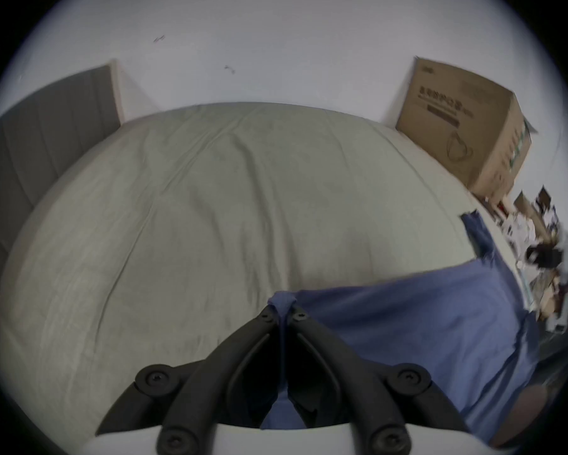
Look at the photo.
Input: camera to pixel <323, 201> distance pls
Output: 223 millimeters.
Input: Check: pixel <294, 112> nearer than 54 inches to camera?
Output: Yes.
